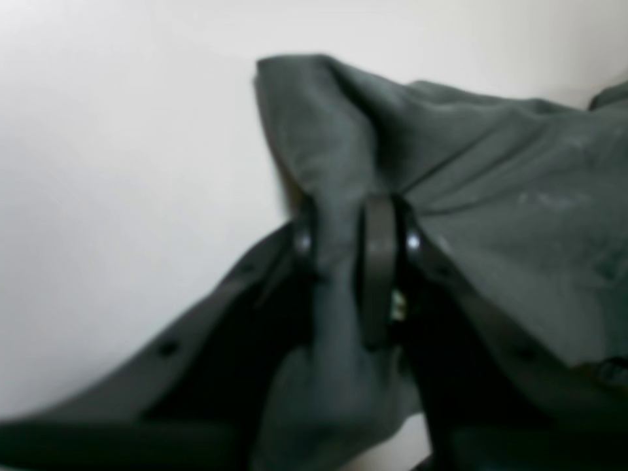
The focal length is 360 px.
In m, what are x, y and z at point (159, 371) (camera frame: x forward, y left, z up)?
(0.060, 0.025, -0.022)

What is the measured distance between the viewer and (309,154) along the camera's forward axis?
108mm

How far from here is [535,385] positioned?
53mm

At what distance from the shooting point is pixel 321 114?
0.108 meters

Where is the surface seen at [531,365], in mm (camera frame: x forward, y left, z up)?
(57, -37, -22)

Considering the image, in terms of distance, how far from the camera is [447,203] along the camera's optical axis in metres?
0.133

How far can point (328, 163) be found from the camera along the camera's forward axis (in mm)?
107

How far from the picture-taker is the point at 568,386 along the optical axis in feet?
0.171

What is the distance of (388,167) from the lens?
0.125m

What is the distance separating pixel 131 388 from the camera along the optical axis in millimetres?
57

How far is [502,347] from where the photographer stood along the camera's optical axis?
0.199 feet
